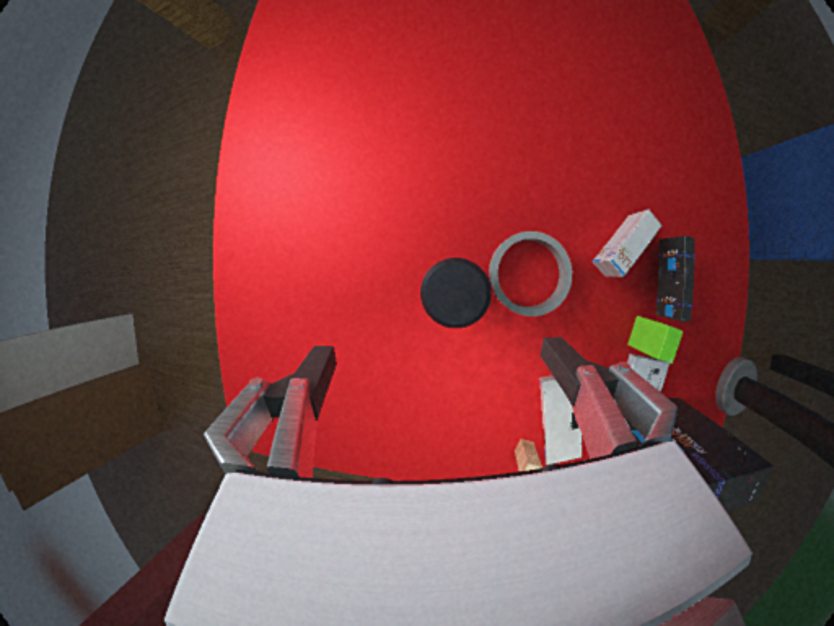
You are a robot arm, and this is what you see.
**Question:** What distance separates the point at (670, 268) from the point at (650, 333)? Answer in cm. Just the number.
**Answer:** 8.4

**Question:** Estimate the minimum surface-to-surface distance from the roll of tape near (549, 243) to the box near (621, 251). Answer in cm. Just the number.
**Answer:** 3.6

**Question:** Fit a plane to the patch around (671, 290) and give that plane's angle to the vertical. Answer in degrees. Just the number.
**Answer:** 0

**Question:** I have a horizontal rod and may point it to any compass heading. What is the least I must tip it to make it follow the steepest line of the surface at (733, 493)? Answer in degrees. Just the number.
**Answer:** 0

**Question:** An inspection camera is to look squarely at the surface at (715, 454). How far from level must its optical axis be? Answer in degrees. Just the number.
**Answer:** 0

